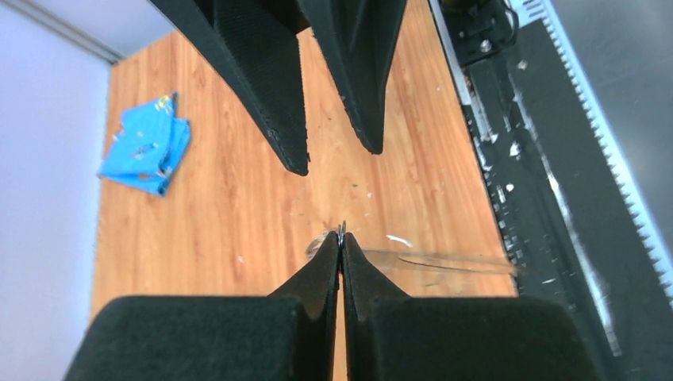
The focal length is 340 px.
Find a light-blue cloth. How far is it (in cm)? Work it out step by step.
Pixel: (148, 148)
Edges: (132, 186), (168, 95)
Size in the image = √((168 - 132)² + (186 - 95)²) = 98 px
Real size ≈ 18.7 cm
Distance = focal length · real size / size in the image = 340 · 18.7 / 98 = 64.9 cm
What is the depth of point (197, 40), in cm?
12.6
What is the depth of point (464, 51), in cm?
43.7
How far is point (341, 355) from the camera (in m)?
0.08
